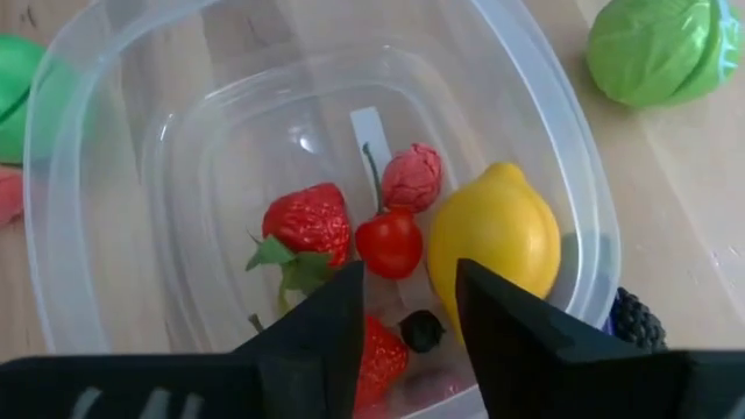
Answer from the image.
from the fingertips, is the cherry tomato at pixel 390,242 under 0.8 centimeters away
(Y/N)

N

